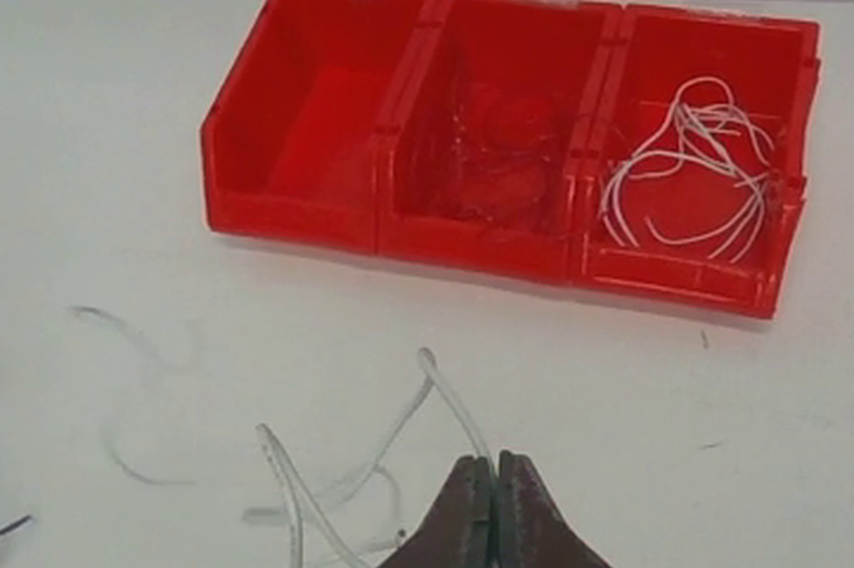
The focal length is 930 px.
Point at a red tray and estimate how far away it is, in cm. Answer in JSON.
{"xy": [408, 124], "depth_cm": 55.6}
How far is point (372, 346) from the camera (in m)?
0.576
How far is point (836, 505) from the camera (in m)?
0.497
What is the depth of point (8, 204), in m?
0.667
